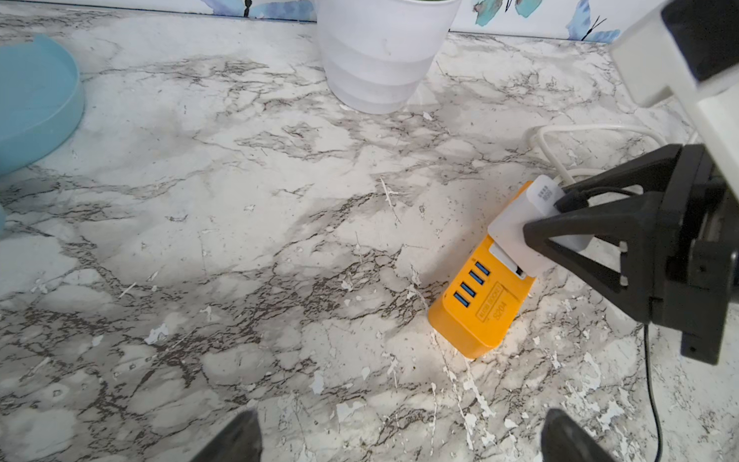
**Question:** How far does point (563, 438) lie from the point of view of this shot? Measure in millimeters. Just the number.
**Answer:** 73

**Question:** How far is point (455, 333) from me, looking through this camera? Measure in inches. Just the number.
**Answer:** 8.9

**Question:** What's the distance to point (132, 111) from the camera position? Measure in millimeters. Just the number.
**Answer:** 292

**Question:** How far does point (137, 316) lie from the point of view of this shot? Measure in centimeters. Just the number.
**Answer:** 21.8

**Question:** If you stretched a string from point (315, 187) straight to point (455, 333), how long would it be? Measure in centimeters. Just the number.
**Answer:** 15.7

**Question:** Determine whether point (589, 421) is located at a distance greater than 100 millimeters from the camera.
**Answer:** yes

